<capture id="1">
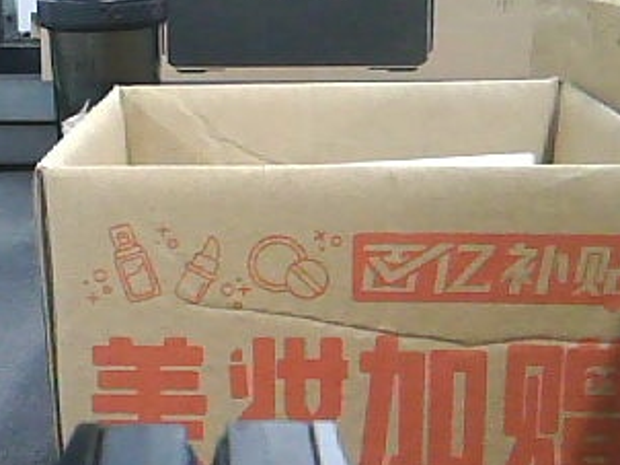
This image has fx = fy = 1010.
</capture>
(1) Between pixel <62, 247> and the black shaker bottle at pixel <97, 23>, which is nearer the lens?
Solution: pixel <62, 247>
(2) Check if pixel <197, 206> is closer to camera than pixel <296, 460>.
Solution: No
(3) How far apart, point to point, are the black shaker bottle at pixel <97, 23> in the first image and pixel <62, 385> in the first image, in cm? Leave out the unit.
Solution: 38.2
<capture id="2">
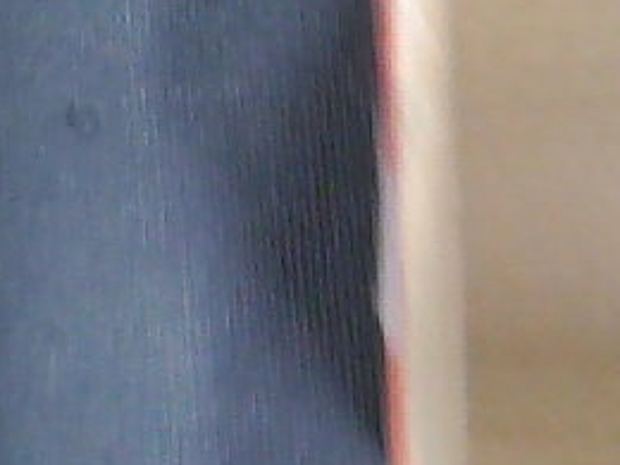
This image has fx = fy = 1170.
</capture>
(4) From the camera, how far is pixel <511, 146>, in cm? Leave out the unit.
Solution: 30.3
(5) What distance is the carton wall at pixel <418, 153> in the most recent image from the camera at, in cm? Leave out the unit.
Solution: 15.3
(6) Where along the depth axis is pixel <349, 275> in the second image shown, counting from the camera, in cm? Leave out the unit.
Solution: 31.0
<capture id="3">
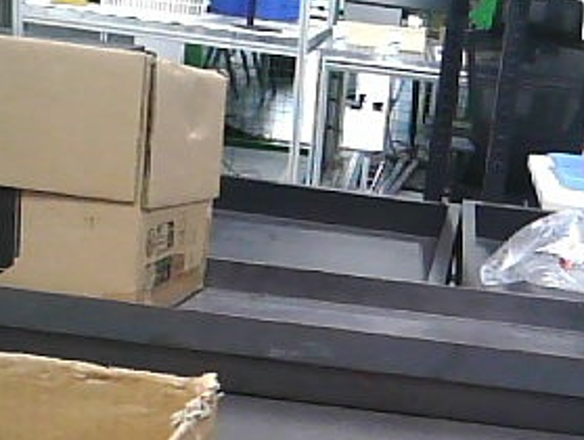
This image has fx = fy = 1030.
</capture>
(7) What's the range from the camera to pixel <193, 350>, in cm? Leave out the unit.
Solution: 92.3
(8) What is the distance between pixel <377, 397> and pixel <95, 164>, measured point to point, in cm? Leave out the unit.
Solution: 32.0
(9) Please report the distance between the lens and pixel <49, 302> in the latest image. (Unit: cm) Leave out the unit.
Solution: 93.1
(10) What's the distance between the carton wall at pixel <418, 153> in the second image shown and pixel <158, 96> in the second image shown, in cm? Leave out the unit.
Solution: 16.9
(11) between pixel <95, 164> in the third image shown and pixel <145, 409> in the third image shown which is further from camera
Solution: pixel <95, 164> in the third image shown
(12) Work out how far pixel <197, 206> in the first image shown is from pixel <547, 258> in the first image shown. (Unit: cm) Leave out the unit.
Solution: 10.7
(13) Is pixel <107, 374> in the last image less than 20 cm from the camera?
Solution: No
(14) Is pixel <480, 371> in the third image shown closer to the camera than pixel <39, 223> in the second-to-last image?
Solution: No
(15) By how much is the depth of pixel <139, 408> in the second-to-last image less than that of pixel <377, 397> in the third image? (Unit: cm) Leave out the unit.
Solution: 60.1
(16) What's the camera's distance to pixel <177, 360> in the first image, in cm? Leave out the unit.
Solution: 32.8
